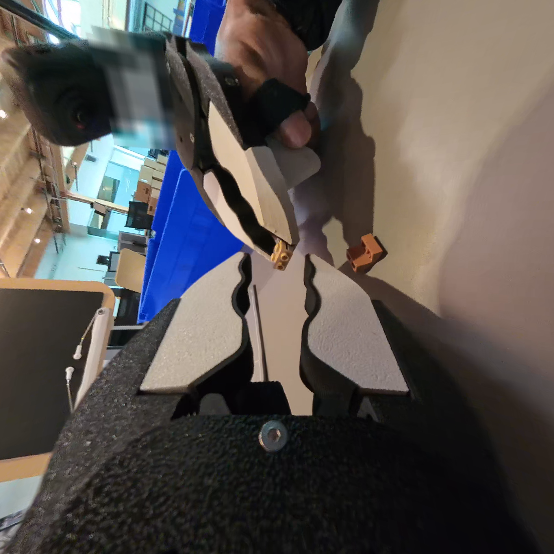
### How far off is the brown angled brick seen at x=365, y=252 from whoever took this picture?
14.9 cm from the camera.

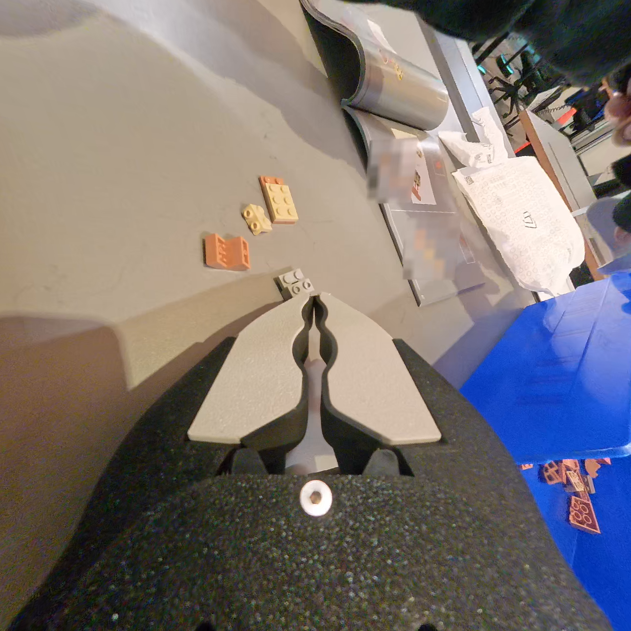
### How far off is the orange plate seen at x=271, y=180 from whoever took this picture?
16.9 cm from the camera.

